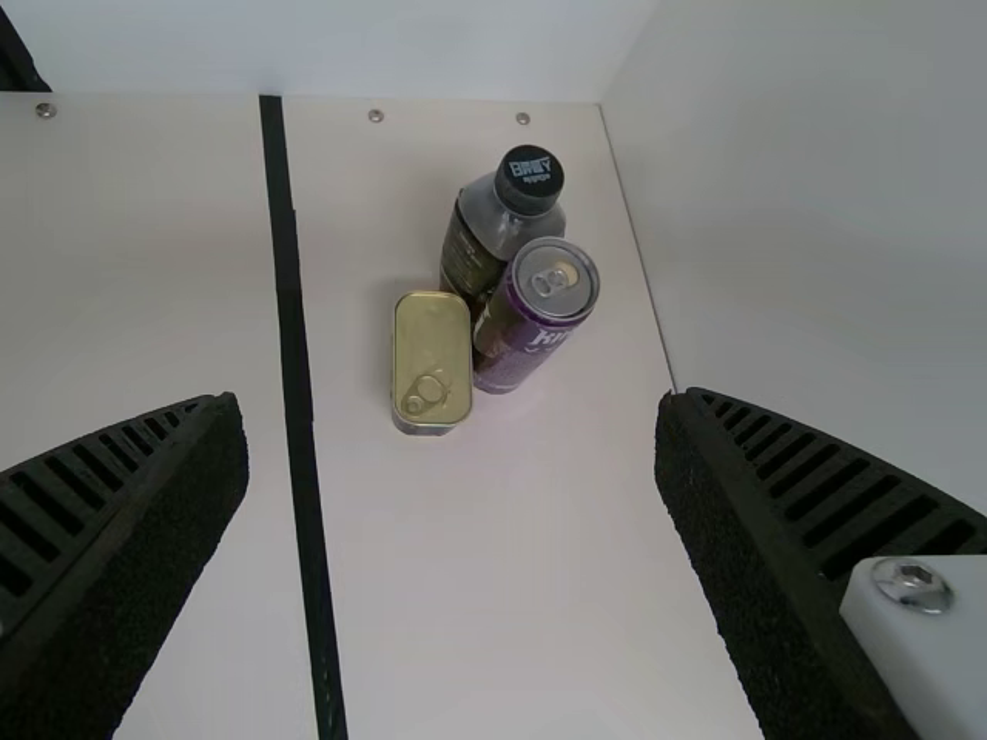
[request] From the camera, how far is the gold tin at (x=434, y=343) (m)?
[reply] about 0.436 m
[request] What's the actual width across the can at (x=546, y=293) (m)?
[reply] about 0.050 m
